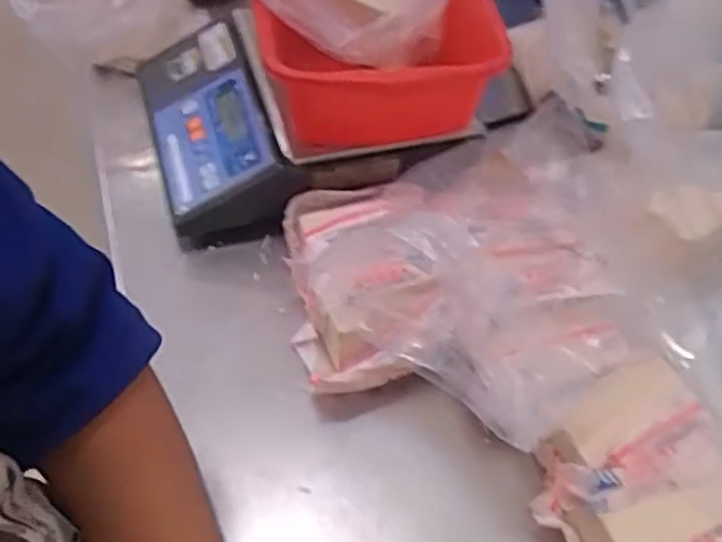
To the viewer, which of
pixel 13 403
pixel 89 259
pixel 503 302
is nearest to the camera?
pixel 13 403

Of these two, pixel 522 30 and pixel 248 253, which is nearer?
pixel 248 253

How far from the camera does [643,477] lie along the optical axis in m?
0.550

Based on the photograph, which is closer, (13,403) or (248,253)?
(13,403)

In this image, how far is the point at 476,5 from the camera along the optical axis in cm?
70.2

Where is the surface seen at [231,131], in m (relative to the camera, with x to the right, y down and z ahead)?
(-0.131, -0.140, 0.776)

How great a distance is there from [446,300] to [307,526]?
0.221 metres

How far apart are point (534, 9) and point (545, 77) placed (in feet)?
0.756

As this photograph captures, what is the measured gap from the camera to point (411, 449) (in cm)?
63.1

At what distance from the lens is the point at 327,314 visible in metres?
0.631

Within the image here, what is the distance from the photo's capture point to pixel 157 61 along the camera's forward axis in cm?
88.0

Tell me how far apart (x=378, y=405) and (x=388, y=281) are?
0.111m

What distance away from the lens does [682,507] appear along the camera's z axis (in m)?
0.540

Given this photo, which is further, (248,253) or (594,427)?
(248,253)

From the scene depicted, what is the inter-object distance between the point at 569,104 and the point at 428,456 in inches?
16.33

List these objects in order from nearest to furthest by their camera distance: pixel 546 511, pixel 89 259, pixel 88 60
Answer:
pixel 89 259
pixel 546 511
pixel 88 60

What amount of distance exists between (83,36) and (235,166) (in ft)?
1.044

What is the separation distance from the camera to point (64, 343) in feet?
1.278

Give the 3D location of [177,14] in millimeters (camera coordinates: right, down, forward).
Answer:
(-237, -329, 1008)

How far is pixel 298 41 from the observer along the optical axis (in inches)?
28.44

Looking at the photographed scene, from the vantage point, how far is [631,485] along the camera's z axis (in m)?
0.547

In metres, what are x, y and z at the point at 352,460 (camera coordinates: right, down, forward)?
(-0.008, 0.163, 0.625)

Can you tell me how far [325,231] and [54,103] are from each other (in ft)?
1.473
